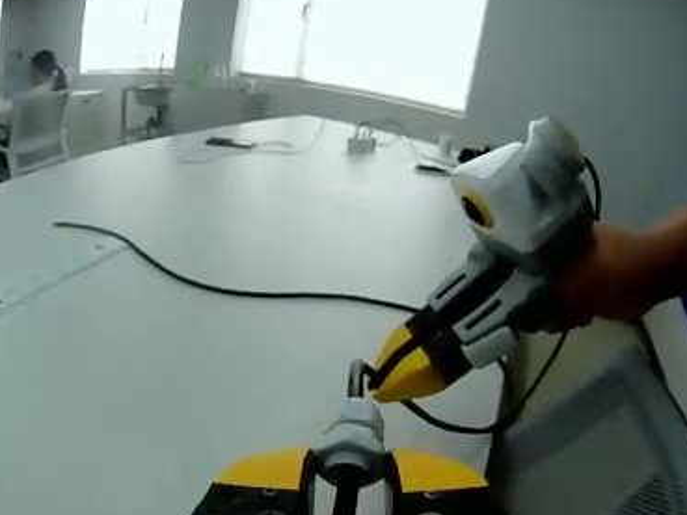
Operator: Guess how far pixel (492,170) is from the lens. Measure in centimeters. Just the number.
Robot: 21.4
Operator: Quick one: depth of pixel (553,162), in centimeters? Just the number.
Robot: 19.2
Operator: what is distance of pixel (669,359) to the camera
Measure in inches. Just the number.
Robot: 62.3
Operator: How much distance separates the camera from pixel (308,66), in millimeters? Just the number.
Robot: 2697
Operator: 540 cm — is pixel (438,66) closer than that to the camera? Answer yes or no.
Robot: Yes
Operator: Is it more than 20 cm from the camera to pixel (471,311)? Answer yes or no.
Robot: Yes
